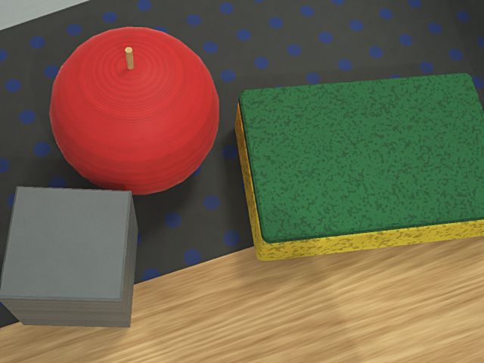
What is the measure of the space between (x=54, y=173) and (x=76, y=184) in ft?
0.04

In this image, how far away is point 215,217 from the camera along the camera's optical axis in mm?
285

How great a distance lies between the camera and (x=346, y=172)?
26.7 cm

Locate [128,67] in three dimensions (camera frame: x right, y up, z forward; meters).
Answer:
(-0.042, 0.042, 0.238)

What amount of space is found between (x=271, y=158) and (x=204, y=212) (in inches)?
1.66

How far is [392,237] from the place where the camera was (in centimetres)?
27.2

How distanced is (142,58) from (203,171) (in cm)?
7.1

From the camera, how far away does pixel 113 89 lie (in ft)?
0.77

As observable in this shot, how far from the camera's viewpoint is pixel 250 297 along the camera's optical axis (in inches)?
10.64

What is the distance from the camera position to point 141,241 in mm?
278

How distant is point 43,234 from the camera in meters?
0.23

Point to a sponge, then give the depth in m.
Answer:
[361,164], 0.269 m

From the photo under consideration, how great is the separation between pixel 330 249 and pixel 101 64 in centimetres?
12.1

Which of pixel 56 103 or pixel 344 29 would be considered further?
pixel 344 29

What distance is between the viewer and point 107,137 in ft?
0.78

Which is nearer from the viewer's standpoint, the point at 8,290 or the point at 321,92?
the point at 8,290

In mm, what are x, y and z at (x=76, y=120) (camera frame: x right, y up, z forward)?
(-62, 23, 239)

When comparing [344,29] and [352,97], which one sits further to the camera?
[344,29]
